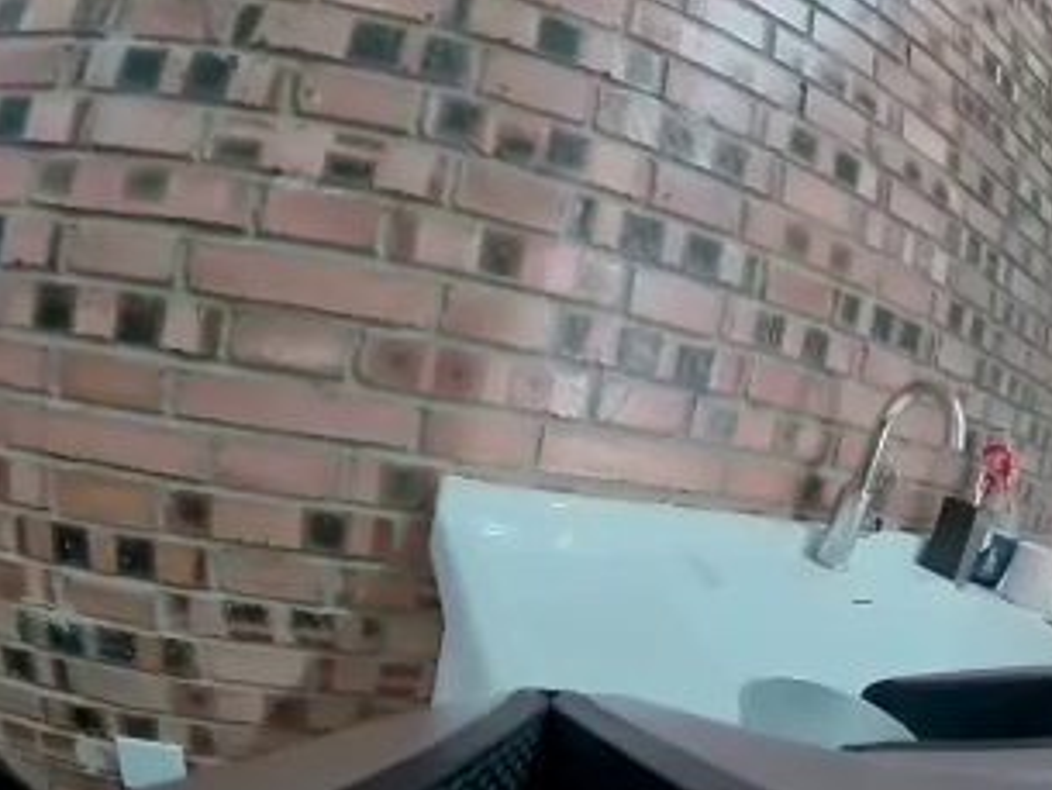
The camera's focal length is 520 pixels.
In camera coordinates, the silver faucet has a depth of 0.61 m.
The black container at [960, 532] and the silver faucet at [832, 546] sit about 0.26 m from each other.
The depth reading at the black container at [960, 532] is 0.65 m.
